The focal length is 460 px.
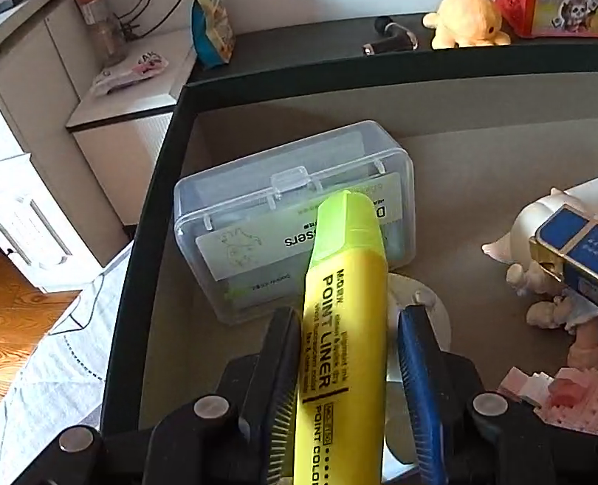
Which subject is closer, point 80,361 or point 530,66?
point 80,361

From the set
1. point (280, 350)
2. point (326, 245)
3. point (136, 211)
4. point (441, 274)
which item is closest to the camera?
point (280, 350)

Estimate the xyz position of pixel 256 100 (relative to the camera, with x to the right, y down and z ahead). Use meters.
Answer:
(-0.023, -0.075, 0.233)

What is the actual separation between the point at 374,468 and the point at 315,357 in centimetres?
3.1

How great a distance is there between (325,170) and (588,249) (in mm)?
93

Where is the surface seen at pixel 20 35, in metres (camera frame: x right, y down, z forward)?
(-0.609, -0.420, 0.763)

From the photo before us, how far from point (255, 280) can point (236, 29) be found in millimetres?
1155

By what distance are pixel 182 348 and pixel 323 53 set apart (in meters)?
0.957

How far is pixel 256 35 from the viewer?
44.28 inches

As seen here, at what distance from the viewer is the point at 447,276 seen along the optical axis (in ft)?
0.621

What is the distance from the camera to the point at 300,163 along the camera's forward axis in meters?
0.161

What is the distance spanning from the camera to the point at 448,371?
9.2 centimetres

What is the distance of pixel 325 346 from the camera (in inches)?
4.32

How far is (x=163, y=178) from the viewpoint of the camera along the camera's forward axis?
187mm

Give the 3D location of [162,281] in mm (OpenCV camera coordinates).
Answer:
(-52, 15, 167)

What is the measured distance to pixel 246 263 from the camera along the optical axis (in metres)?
0.169

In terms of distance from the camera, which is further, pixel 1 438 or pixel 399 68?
pixel 399 68

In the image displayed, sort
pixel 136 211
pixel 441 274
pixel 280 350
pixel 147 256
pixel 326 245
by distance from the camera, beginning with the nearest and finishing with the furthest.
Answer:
1. pixel 280 350
2. pixel 326 245
3. pixel 147 256
4. pixel 441 274
5. pixel 136 211

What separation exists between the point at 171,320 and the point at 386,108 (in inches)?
6.24

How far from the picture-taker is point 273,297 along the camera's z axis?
0.184m

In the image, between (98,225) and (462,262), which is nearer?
(462,262)

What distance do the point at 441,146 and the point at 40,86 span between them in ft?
3.034

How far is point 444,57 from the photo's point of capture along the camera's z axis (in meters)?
0.218
